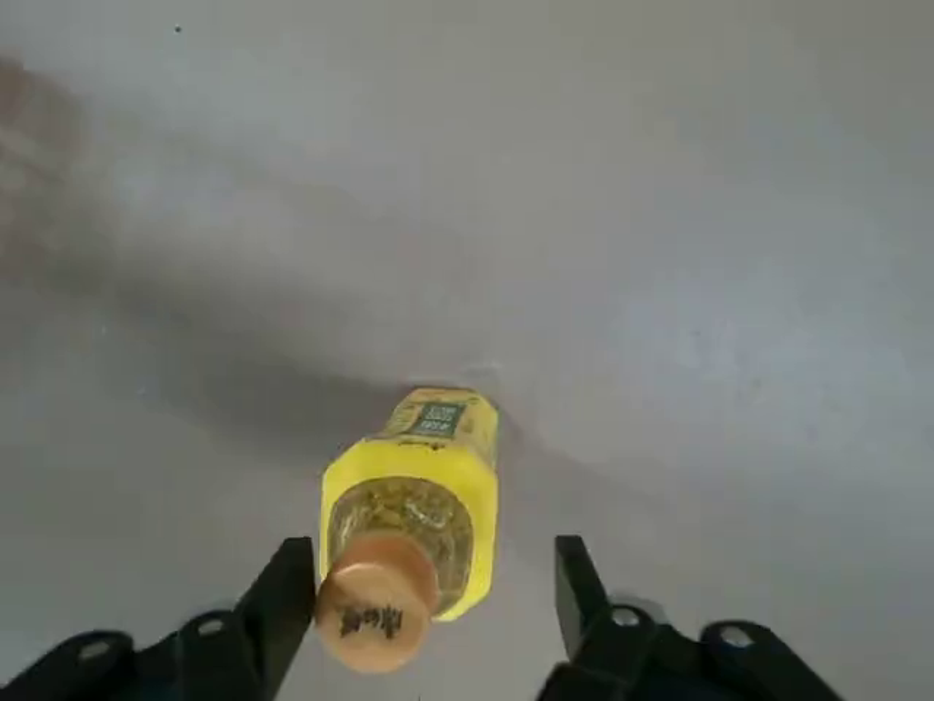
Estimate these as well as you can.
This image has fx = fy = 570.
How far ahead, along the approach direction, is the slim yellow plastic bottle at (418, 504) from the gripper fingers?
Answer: 1.1 centimeters.
